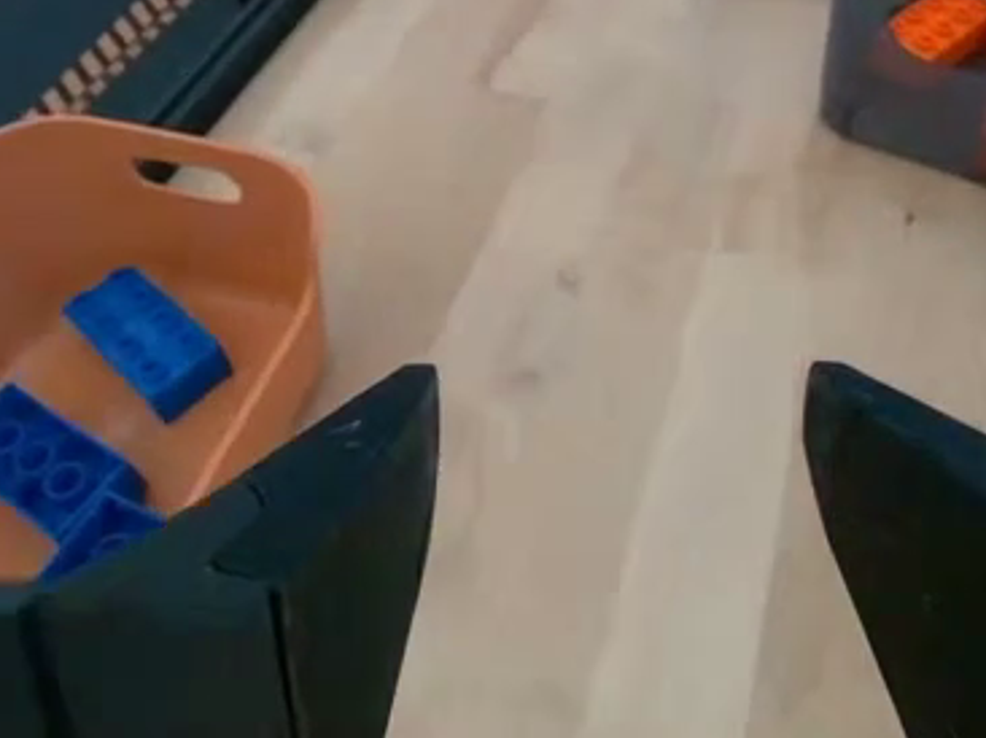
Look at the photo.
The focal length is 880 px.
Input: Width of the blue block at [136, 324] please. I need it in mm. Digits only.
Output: 32
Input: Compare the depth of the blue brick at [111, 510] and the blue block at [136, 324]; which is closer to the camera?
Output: blue brick
